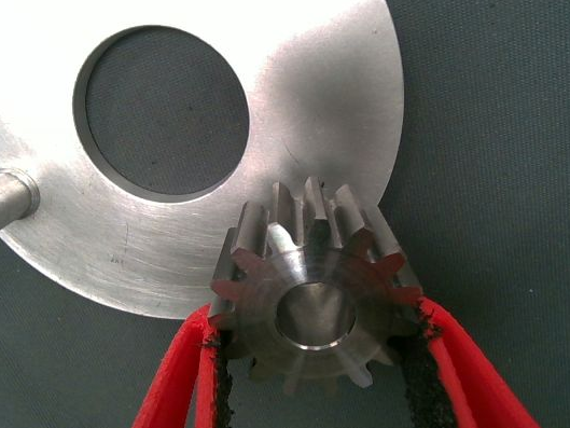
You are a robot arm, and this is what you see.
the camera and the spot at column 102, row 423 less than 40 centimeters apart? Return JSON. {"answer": true}
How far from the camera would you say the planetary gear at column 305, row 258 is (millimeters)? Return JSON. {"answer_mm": 77}
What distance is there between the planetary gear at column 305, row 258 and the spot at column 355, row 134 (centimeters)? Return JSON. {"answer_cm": 5.3}
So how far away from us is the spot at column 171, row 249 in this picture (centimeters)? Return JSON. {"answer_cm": 13.1}
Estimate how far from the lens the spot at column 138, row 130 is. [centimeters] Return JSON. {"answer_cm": 12.3}
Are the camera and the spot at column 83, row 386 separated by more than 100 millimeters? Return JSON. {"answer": true}
